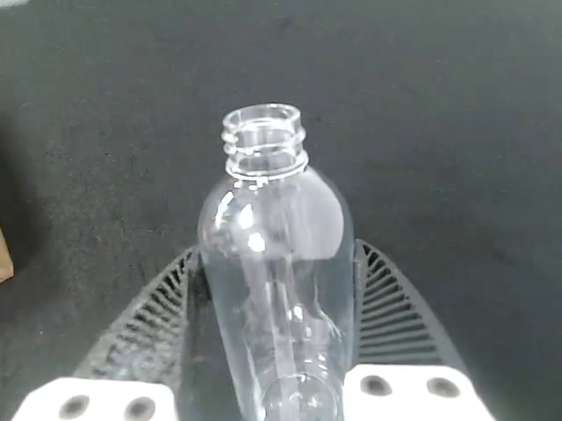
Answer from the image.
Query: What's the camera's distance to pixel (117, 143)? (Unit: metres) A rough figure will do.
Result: Roughly 0.29 m.
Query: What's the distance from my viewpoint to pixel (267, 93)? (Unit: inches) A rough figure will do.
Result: Around 12 in.
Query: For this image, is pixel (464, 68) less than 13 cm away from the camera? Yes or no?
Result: No
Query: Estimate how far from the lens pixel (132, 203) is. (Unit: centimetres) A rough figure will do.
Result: Its depth is about 27 cm.
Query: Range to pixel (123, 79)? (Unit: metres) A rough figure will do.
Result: Close to 0.32 m.
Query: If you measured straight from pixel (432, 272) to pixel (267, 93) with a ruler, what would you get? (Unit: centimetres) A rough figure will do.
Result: About 17 cm, straight-line.
